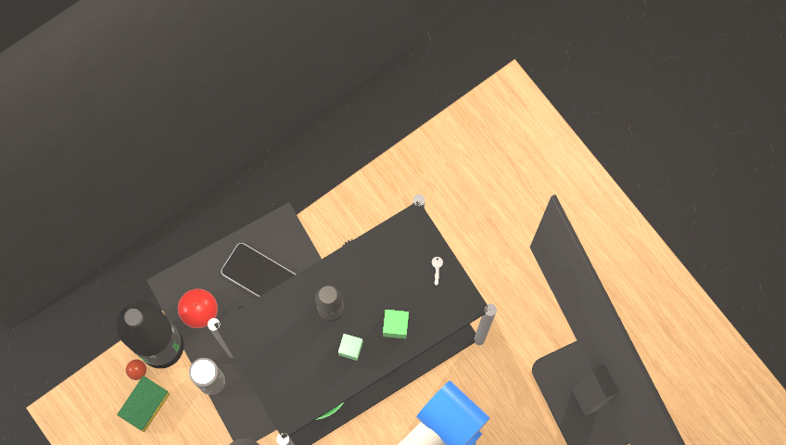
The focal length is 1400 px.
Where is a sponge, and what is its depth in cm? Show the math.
Location: (144, 403)
Edge pixels: (130, 423), (157, 383)
Size in the image = sqrt((157 - 130)^2 + (423 - 383)^2) = 48 px
Physical size: about 8.8 cm
Depth = focal length * physical size / size in the image = 1400 * 8.8 / 48 = 256.7 cm
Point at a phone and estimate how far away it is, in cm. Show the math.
Location: (254, 270)
Edge pixels: (247, 289), (267, 256)
Size in the image = sqrt((267 - 247)^2 + (289 - 256)^2) = 39 px
Physical size: about 7.5 cm
Depth = focal length * physical size / size in the image = 1400 * 7.5 / 39 = 269.2 cm
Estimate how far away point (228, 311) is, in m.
2.724
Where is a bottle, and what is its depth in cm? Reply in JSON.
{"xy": [329, 303], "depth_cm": 230.9}
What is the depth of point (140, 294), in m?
3.402
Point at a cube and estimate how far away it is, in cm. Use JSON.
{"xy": [395, 324], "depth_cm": 238.2}
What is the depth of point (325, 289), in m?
2.314
